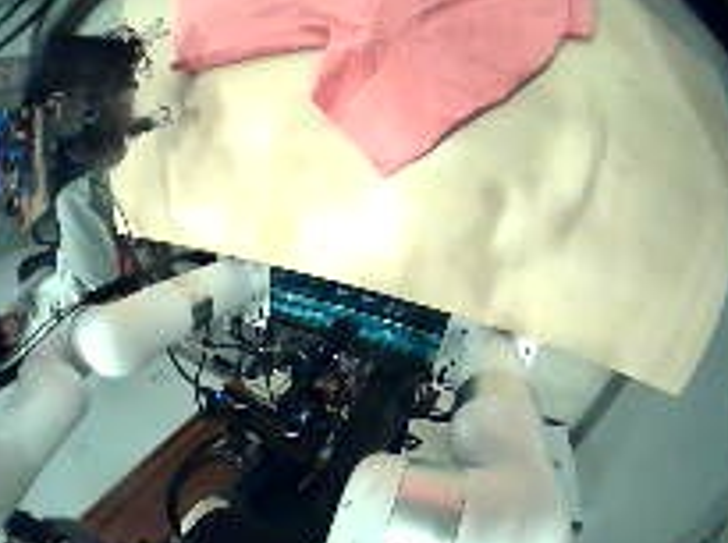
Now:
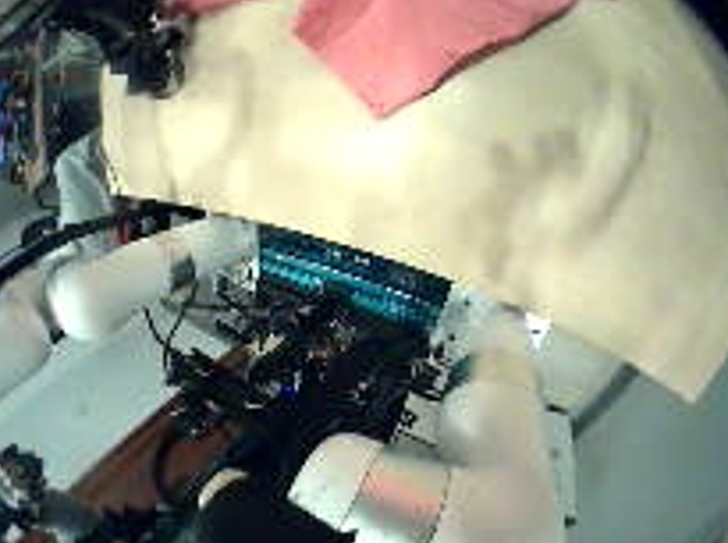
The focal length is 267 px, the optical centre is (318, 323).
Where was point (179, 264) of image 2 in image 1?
[198, 306]
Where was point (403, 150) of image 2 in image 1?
[403, 203]
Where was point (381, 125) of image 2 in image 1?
[387, 182]
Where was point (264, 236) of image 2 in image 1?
[274, 277]
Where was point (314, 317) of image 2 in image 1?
[322, 351]
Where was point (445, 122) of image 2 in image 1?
[442, 176]
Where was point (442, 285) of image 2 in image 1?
[440, 317]
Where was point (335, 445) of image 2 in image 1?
[369, 465]
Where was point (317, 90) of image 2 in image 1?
[326, 149]
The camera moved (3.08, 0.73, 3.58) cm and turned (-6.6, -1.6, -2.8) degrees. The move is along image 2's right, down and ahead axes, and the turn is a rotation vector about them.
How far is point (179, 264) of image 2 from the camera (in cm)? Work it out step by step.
In image 1: (198, 306)
Lens distortion: too large to triangulate
Depth by eye ≈ 35.9 cm
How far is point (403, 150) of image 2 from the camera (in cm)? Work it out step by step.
In image 1: (403, 203)
Lens distortion: too large to triangulate
Depth by eye ≈ 23.7 cm
